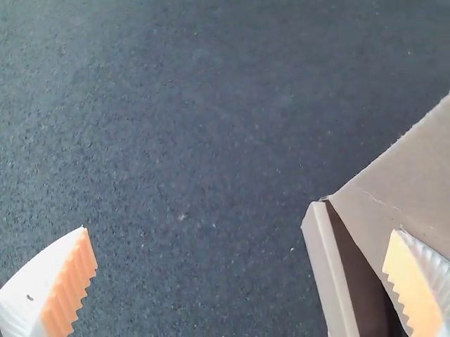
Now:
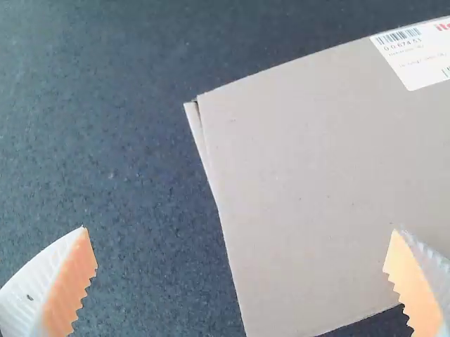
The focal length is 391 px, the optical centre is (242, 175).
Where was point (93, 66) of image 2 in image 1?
[179, 86]
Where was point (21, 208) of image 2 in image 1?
[56, 218]
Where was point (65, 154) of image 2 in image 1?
[126, 176]
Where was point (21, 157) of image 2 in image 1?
[68, 160]
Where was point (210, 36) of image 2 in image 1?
[318, 96]
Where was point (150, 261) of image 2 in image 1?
[210, 317]
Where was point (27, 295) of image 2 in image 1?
on the gripper
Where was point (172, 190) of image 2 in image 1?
[251, 251]
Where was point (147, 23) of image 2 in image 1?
[249, 58]
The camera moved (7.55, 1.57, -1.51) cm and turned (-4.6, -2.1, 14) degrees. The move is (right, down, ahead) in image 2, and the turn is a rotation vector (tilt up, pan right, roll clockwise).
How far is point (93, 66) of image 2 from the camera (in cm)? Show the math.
In image 1: (179, 86)
Lens distortion: too large to triangulate
Depth ≈ 31.5 cm
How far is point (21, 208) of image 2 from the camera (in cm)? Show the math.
In image 1: (56, 218)
Lens distortion: too large to triangulate
Depth ≈ 30.4 cm
